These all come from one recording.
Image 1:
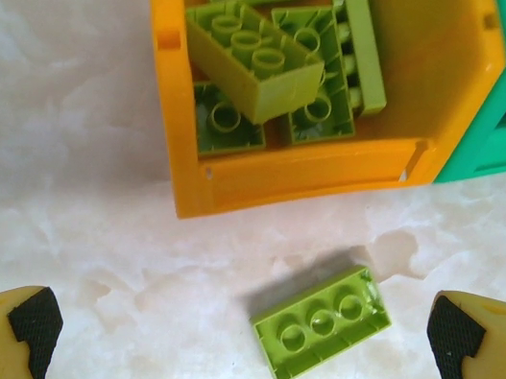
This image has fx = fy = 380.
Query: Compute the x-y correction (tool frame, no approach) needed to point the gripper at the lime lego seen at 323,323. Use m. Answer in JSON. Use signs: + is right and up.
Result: {"right_m": 0.040, "up_m": -0.077}
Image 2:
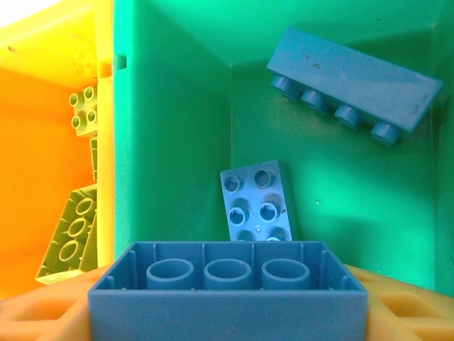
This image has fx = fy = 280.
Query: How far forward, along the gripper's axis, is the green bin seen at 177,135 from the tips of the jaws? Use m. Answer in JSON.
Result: {"value_m": 0.053}
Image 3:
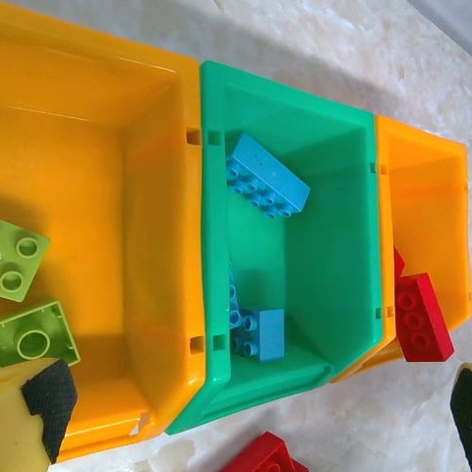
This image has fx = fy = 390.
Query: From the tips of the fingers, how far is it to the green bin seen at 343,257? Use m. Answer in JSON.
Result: {"value_m": 0.165}
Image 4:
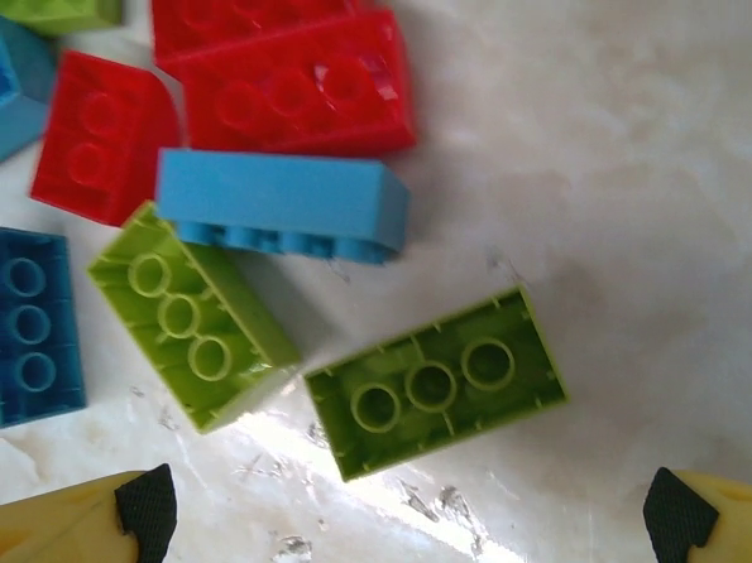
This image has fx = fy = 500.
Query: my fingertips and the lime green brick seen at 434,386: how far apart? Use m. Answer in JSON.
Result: {"value_m": 0.047}
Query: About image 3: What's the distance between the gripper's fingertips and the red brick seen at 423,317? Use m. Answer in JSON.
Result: {"value_m": 0.228}
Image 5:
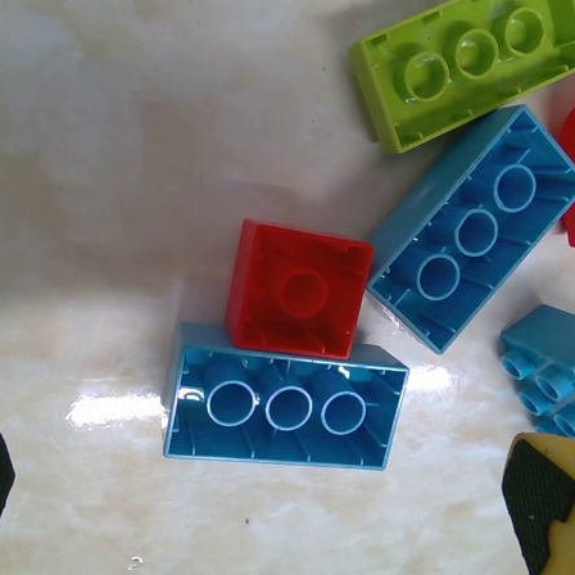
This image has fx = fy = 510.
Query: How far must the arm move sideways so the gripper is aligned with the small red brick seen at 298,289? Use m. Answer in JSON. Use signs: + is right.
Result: {"right_m": 0.011}
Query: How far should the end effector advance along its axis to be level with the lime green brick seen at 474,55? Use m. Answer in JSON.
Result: {"value_m": 0.085}
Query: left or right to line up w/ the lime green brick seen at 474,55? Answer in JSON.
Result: {"value": "right"}
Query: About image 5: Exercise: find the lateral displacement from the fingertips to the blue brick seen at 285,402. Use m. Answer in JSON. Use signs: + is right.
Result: {"right_m": 0.009}
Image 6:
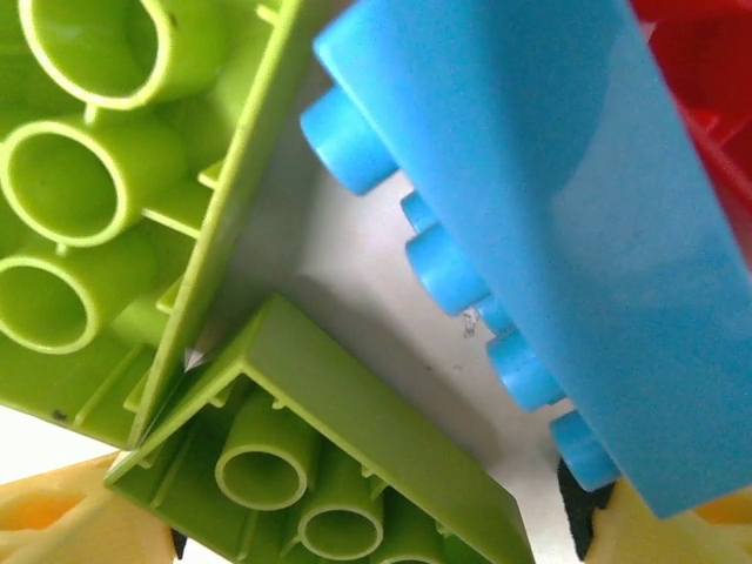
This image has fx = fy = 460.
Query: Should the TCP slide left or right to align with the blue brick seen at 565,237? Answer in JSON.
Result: {"value": "right"}
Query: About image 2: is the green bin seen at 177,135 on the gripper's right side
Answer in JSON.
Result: {"value": false}
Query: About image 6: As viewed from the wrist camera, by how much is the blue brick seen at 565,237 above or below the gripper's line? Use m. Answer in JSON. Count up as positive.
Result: {"up_m": 0.059}
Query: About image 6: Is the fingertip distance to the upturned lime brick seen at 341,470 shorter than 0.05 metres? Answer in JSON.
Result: {"value": true}
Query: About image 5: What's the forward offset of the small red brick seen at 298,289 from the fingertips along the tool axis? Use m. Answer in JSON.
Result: {"value_m": 0.048}
